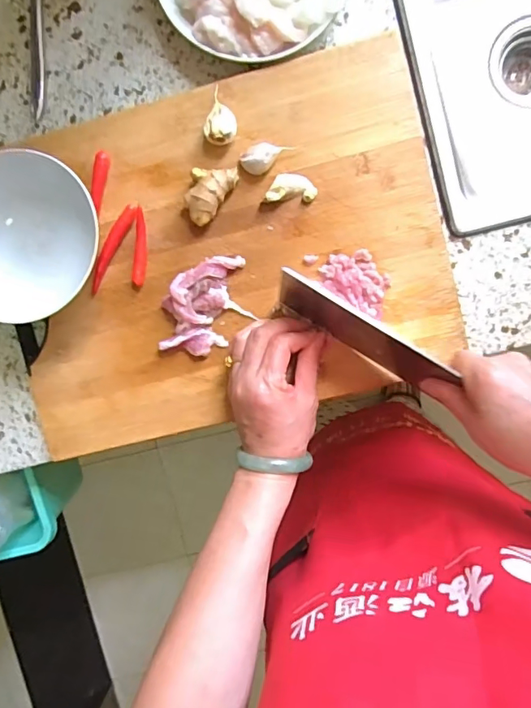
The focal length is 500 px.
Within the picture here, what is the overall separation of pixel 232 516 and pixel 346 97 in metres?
0.361

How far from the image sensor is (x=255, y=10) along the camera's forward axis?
15.92 inches

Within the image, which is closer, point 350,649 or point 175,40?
point 350,649

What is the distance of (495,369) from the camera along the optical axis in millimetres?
332

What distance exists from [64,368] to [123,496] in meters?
0.958

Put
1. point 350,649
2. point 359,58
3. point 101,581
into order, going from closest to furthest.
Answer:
point 350,649 → point 359,58 → point 101,581

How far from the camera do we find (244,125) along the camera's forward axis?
0.431m

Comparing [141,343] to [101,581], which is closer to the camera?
[141,343]

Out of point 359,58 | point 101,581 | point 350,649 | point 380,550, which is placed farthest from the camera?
point 101,581

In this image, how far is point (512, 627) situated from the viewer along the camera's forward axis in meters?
0.255

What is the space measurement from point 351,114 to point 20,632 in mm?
1607

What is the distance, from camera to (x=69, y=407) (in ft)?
1.541

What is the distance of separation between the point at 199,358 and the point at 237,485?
0.393 feet

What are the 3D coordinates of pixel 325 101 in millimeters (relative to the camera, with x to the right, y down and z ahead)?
(52, -216, 427)

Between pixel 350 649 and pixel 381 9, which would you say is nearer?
pixel 350 649

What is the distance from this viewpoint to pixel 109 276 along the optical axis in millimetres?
456

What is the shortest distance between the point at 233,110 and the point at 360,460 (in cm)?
38.1

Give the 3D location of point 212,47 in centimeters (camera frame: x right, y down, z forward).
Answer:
(-4.5, -26.0, 42.4)

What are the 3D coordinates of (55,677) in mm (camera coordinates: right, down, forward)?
(-608, 938, 1445)

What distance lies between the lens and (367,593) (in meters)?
0.326

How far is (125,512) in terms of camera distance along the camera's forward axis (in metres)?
1.334

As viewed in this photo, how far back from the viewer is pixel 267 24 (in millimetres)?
409

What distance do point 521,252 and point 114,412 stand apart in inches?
15.66
